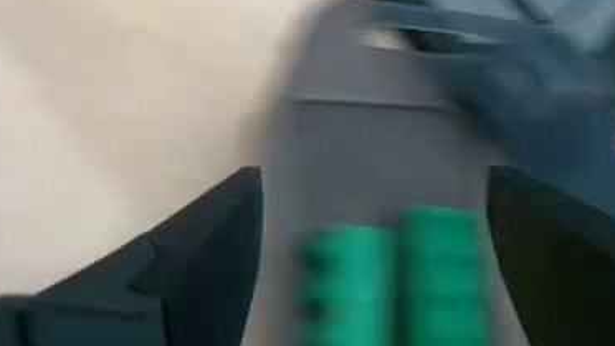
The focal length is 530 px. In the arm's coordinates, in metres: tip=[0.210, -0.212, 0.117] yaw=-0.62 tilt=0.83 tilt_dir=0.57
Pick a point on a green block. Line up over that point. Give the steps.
Green block: pixel (445, 293)
Spot straight below the gripper: (237, 249)
Offset right in the picture ~ 0.077 m
Offset up in the picture ~ -0.016 m
Picture right, in the arm's axes = (cos(yaw), sin(yaw)) = (cos(-0.62), sin(-0.62)) = (0.814, -0.581)
Picture up, in the arm's axes = (-sin(yaw), cos(yaw)) = (0.581, 0.814)
Move = offset right * picture right + offset up * picture up = 0.077 * (0.814, -0.581) + (-0.016) * (0.581, 0.814) = (0.053, -0.058) m
Goal = tip + move = (0.210, -0.212) + (0.053, -0.058) = (0.263, -0.270) m
Distance to move = sqrt(0.053**2 + (-0.058)**2) = 0.079 m
Already lined up (within 0.02 m)? 0.079 >= 0.02, so no
